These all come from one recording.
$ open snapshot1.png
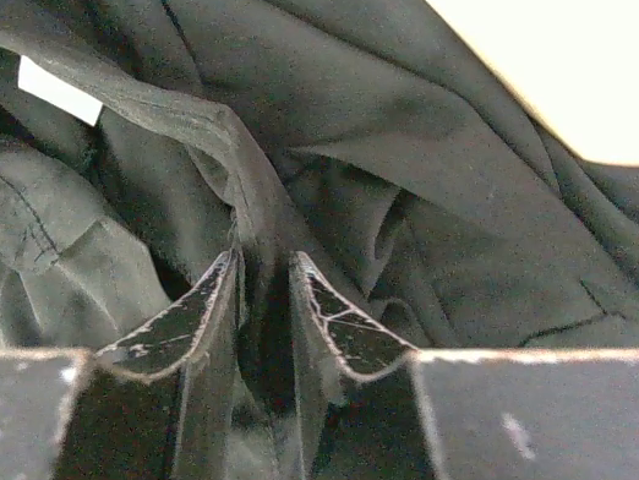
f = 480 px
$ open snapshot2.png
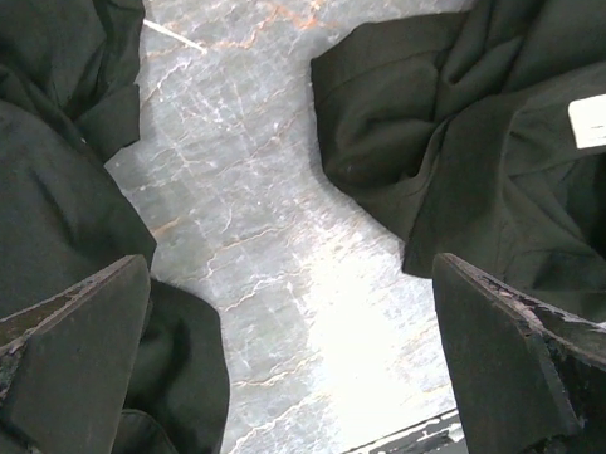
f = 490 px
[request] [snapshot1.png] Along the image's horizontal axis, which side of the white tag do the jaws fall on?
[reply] right
